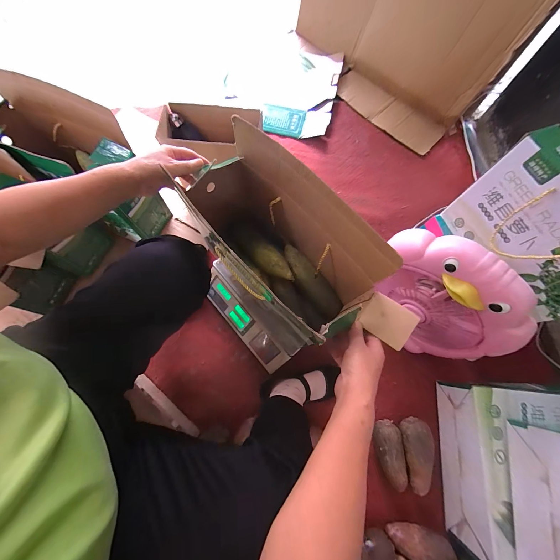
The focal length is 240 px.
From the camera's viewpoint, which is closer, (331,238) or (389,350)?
(331,238)

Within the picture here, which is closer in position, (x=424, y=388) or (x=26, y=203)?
(x=26, y=203)

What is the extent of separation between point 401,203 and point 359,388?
79.4 centimetres

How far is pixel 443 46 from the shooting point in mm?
1179

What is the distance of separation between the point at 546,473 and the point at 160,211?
112.7cm

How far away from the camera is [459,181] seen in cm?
93.6

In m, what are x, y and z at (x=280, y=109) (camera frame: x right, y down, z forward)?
(0.002, -0.702, 1.006)

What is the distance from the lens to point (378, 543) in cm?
55.6

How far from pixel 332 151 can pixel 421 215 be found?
1.348 feet

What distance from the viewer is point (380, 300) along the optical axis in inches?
15.22

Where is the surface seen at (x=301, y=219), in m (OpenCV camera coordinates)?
(0.042, -0.119, 0.484)

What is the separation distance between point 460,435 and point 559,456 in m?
0.161

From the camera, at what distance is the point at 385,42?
1.123 metres

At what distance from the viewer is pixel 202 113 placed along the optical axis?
68.5 centimetres

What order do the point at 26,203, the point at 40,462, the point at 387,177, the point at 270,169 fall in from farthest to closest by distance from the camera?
the point at 387,177
the point at 270,169
the point at 26,203
the point at 40,462

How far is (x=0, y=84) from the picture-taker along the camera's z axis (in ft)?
1.838

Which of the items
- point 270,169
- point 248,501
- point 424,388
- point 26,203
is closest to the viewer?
point 248,501

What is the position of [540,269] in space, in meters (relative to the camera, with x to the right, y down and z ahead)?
(0.564, -0.024, 0.529)

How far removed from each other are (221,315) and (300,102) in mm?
984

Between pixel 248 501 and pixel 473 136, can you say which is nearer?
pixel 248 501

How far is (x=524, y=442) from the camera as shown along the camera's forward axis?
0.516 meters

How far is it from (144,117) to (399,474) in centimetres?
148.4

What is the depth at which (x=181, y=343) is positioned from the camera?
70.2 cm
